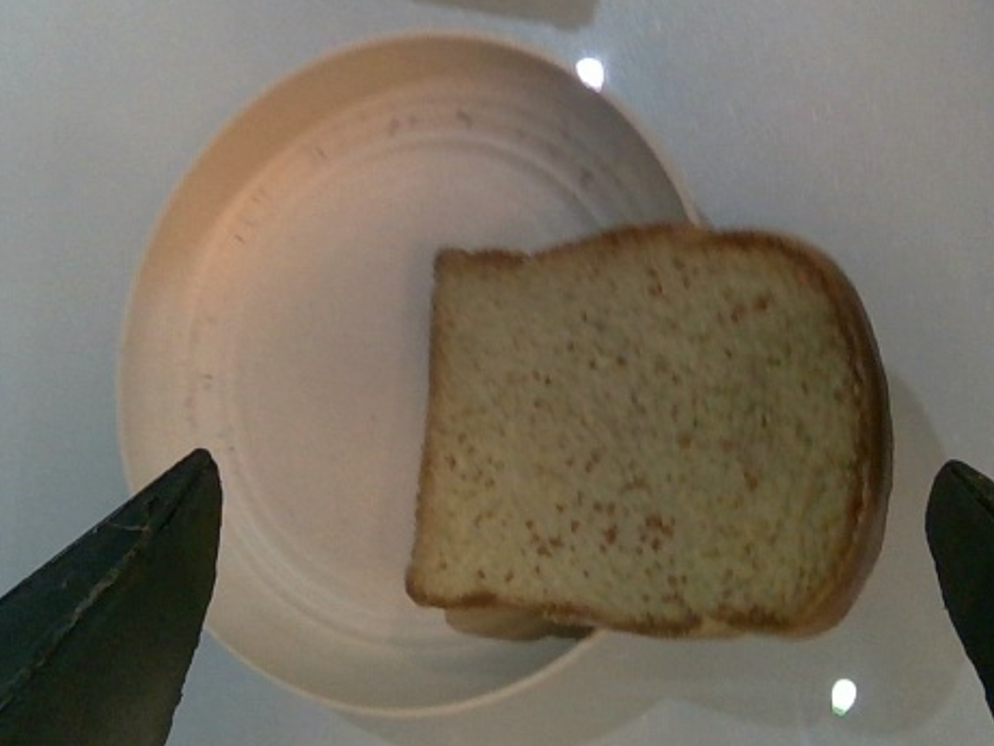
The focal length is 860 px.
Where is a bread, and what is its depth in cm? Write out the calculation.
Pixel: (658, 451)
Edge pixels: (638, 633), (676, 225)
Apparent size = sqrt((676 - 638)^2 + (633 - 225)^2) = 410 px
Physical size: about 10.7 cm
Depth = focal length * physical size / apparent size = 860 * 10.7 / 410 = 22.4 cm
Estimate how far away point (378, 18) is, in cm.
34.8
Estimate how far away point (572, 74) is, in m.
0.27
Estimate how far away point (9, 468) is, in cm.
37.3
